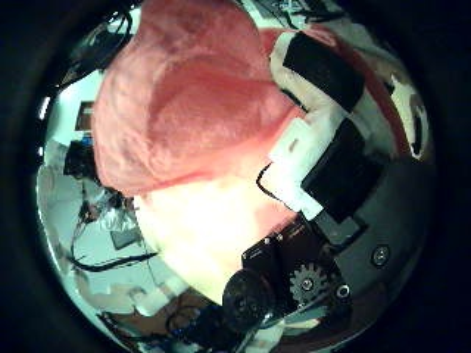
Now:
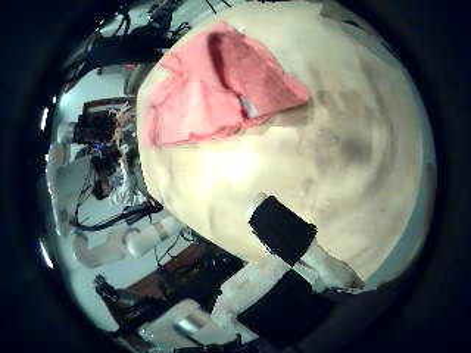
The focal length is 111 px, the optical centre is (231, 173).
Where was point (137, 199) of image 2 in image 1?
[127, 225]
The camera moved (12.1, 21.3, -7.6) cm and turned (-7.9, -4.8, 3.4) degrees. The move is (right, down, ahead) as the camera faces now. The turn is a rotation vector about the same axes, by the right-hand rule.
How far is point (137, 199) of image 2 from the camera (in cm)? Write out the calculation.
Same point in image 1: (127, 225)
Lens distortion: too large to triangulate
Depth ≈ 124.1 cm
